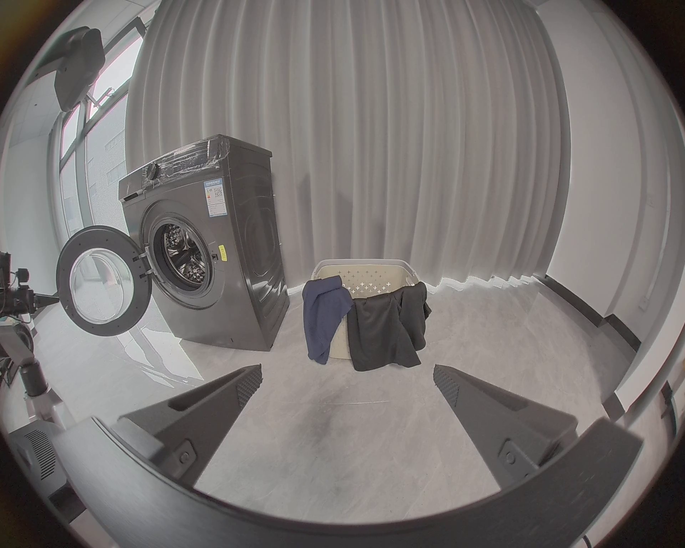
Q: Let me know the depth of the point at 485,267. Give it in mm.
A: 1178 mm.
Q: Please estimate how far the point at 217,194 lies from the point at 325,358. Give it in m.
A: 0.644 m.
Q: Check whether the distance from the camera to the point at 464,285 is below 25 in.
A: No.
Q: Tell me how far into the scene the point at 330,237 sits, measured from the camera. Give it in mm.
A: 1130 mm.
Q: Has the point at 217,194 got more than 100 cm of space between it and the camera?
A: No.
